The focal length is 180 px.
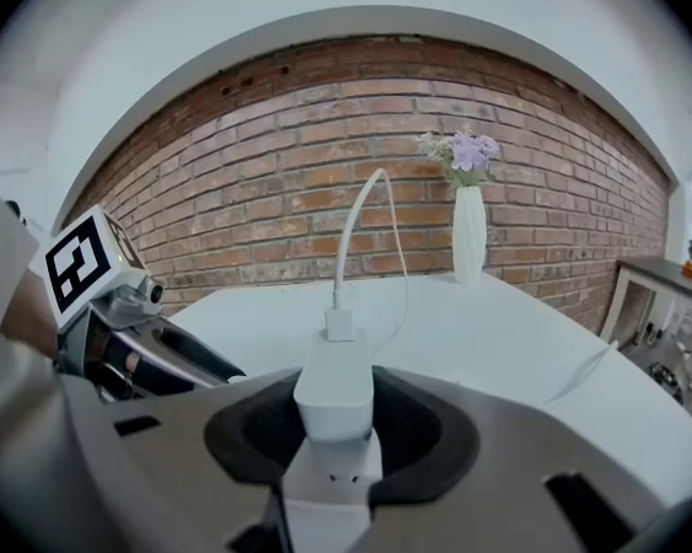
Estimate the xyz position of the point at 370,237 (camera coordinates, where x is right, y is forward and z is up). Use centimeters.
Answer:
(6.3, 47.1, 10.0)

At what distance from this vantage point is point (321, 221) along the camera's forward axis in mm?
469

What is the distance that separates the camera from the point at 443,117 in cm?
37.1

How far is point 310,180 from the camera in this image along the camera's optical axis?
44.1 centimetres

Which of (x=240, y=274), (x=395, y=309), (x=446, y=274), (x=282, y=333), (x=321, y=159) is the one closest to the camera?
(x=282, y=333)

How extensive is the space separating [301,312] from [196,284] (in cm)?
49.7

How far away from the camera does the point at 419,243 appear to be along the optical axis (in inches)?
18.40

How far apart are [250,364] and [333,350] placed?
17.6cm

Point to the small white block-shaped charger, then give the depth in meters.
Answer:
(334,386), 0.079 meters

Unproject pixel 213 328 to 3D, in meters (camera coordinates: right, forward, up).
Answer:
(-0.252, 0.302, -0.100)

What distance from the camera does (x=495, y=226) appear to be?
43.9 centimetres

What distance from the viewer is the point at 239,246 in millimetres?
503

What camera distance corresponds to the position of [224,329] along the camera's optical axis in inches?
11.71

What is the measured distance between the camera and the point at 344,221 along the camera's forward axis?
46.3 cm

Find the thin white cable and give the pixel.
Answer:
(343,240)

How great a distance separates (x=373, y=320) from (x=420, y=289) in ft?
0.54

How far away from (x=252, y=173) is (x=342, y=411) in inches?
22.34

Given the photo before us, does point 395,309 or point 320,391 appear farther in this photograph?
point 395,309

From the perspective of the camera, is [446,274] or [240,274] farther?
[240,274]
